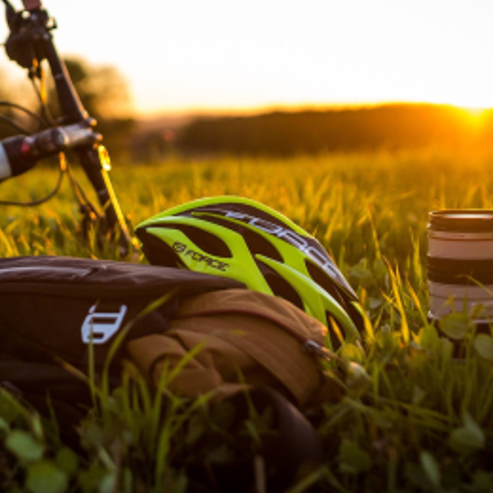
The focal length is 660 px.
how far between the backpack seen at <48, 336> and the white lens barrel seen at <469, 264>
Reply in plain English. Between the backpack seen at <48, 336> and the white lens barrel seen at <469, 264>, the distance is 431 mm.
I'd like the distance from the camera to the white lens barrel seen at <469, 264>. Reply in plain English. The white lens barrel seen at <469, 264> is at a depth of 685 mm.
